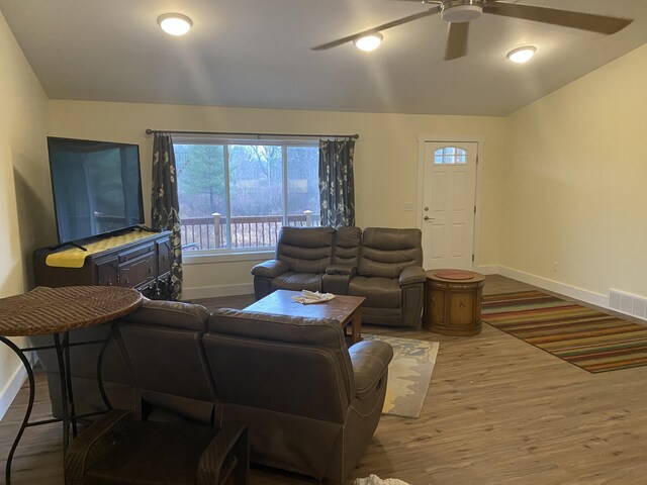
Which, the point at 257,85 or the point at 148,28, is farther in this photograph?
the point at 257,85

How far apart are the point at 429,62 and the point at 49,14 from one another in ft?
11.6

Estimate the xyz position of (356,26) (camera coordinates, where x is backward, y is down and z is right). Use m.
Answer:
(-3.71, -1.88, 0.29)

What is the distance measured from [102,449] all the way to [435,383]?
2.25 meters

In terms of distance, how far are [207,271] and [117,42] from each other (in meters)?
2.79

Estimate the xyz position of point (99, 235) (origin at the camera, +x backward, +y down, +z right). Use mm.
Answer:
(-3957, -61, -2080)

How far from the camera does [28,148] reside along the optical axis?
3684 millimetres

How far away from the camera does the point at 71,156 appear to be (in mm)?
3471

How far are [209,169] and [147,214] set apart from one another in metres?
0.96

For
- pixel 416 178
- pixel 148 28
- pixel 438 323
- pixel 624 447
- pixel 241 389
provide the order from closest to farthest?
pixel 241 389 < pixel 624 447 < pixel 148 28 < pixel 438 323 < pixel 416 178

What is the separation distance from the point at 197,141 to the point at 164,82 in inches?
35.6

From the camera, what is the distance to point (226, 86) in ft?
15.8

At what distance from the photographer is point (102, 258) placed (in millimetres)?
3355

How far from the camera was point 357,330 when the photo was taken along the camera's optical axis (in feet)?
12.5

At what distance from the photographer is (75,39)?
3.68m

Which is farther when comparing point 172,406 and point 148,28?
point 148,28

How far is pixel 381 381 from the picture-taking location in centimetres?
232

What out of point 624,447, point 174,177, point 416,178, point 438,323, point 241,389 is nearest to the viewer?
point 241,389

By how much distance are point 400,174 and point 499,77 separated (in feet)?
5.83

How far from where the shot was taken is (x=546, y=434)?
2.53 meters

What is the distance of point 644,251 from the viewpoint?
14.9 ft

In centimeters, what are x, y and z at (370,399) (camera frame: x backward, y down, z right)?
(-215, 79, 24)

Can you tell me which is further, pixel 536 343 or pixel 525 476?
pixel 536 343
